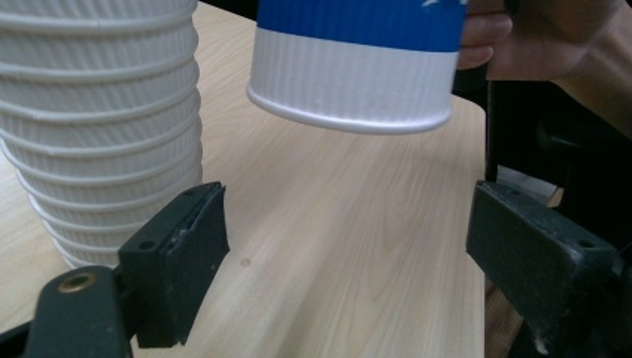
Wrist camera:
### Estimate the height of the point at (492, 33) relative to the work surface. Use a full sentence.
Measured up from the work surface, the point at (492, 33) is at 14.2 cm.

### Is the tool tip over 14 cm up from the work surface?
no

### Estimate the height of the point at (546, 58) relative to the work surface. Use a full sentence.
The point at (546, 58) is 13.3 cm above the work surface.

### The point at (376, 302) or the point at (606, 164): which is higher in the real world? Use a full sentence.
Of the point at (376, 302) and the point at (606, 164), the point at (606, 164) is higher.

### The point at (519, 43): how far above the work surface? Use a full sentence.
Measured up from the work surface, the point at (519, 43) is at 13.7 cm.

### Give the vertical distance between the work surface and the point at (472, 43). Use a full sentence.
Measured up from the work surface, the point at (472, 43) is at 13.4 cm.

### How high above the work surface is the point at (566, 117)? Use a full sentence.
Measured up from the work surface, the point at (566, 117) is at 6.7 cm.

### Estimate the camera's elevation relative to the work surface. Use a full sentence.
The camera is 17.8 cm above the work surface.

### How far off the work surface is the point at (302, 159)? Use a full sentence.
Relative to the work surface, the height of the point at (302, 159) is 0.0 cm.

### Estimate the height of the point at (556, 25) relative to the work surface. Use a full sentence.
Relative to the work surface, the height of the point at (556, 25) is 15.1 cm.

